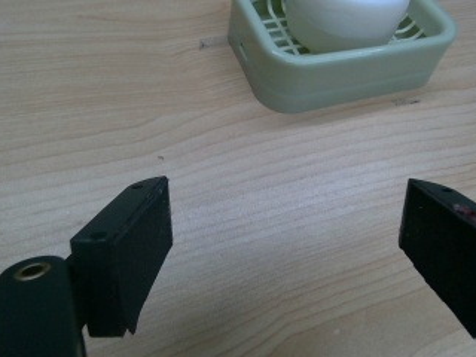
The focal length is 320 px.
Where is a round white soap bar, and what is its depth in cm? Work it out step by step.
Location: (333, 26)
Endpoints: (289, 26), (396, 26)
Apparent size = 396 − 289 = 107 px
Physical size ≈ 5.7 cm
Distance = focal length × physical size ÷ apparent size = 320 × 5.7 ÷ 107 = 17.0 cm
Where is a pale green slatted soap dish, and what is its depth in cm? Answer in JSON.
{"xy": [301, 81], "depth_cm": 16.6}
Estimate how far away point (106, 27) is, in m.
0.20
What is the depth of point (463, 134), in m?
0.19
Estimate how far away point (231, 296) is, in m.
0.13
